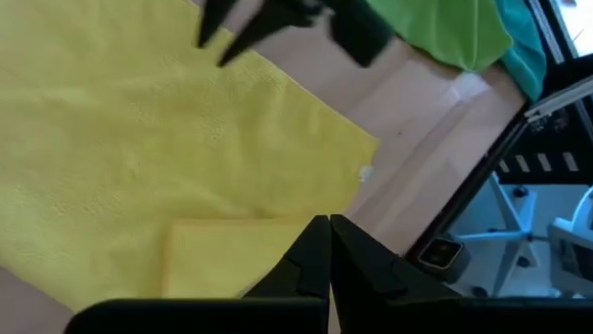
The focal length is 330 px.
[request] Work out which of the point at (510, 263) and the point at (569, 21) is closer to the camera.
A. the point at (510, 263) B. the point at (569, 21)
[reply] B
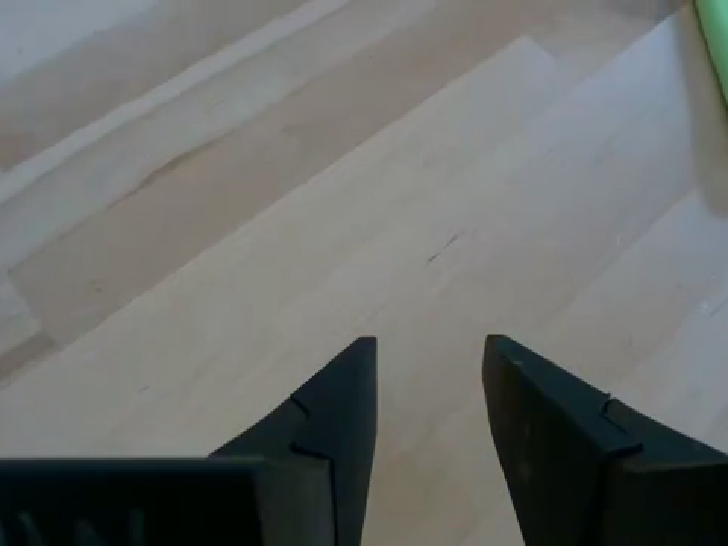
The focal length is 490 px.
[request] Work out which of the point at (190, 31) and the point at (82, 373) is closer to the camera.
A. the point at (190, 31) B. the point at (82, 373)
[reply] B
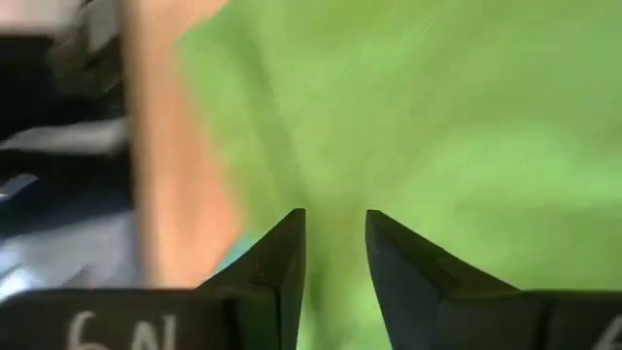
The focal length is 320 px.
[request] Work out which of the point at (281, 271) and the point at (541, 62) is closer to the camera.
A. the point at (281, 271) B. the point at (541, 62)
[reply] A
